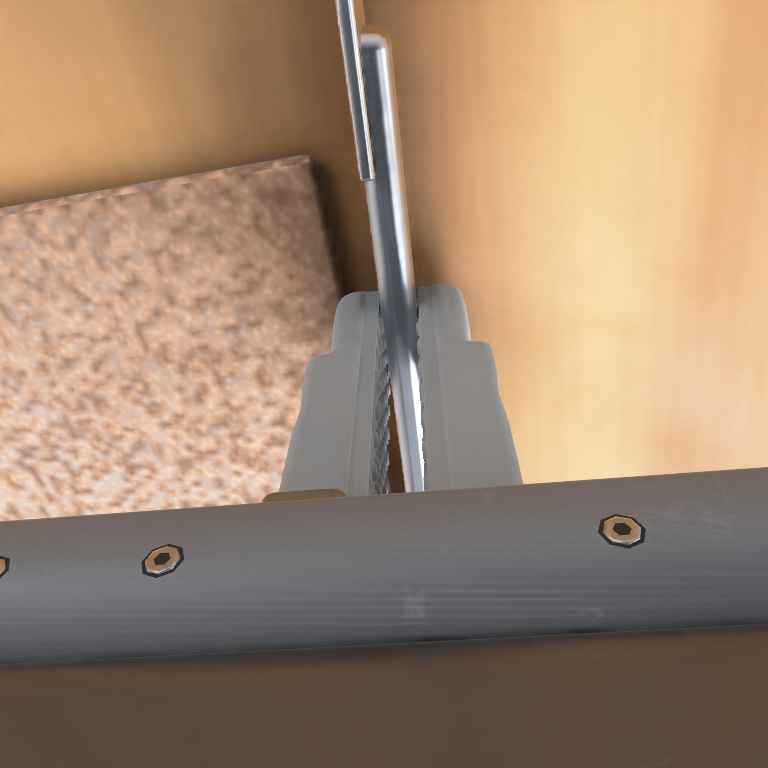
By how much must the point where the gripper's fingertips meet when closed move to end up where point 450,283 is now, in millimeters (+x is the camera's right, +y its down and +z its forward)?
(12, -10, 0)

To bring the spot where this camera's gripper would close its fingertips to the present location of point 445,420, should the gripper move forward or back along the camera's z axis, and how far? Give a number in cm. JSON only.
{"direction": "back", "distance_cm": 5.3}

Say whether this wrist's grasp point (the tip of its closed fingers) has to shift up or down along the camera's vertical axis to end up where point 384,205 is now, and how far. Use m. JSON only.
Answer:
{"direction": "up", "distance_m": 0.021}

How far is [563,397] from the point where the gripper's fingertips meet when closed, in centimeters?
5.2

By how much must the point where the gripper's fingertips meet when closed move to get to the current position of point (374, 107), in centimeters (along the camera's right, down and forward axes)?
(-0.6, -3.6, -4.1)

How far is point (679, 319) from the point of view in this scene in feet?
0.548

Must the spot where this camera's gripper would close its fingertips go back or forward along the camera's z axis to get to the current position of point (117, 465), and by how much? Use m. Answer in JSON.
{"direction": "forward", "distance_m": 0.028}

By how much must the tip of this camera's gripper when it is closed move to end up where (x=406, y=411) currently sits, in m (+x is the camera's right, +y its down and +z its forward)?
(0.001, 0.022, 0.000)

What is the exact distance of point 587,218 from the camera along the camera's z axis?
0.153 metres

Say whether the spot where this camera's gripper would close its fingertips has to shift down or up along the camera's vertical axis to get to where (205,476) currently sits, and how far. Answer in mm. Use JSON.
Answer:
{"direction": "down", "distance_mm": 42}

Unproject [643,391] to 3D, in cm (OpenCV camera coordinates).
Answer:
(7.1, 0.2, 17.9)

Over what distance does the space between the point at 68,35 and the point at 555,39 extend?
0.100 metres

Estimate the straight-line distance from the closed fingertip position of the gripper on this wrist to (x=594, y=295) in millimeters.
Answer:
49

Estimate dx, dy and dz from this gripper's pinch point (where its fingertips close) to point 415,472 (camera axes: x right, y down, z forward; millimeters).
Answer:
(4, 39, 11)

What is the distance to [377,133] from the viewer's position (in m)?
0.124

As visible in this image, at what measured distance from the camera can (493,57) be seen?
135 millimetres

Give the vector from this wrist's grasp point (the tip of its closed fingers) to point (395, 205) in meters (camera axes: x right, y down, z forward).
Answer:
(-0.002, -0.021, -0.030)

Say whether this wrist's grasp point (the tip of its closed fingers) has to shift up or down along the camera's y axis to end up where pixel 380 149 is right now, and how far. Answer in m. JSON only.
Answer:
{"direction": "up", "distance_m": 0.030}

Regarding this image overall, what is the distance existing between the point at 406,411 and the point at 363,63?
3.11 inches
